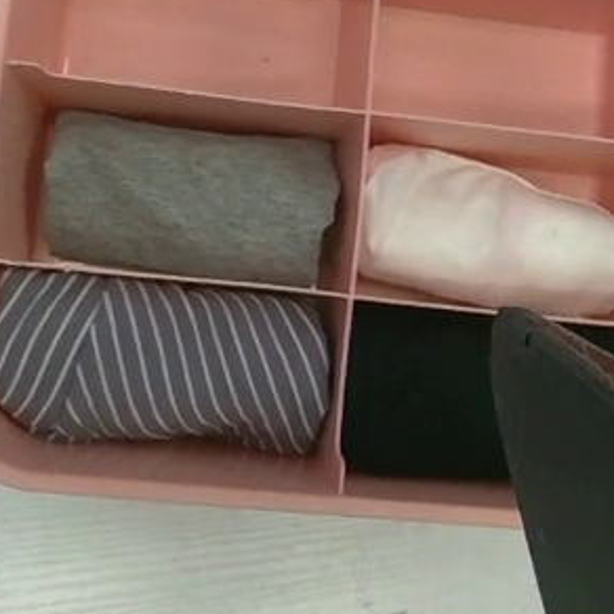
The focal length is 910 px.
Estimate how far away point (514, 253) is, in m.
0.315
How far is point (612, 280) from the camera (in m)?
0.315
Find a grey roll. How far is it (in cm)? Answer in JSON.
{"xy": [190, 198], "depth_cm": 30.5}
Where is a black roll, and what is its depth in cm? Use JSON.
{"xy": [427, 387], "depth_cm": 28.7}
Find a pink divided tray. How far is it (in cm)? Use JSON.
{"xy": [17, 19], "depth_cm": 27.9}
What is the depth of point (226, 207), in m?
0.304
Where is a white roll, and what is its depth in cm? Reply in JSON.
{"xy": [501, 240], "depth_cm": 31.4}
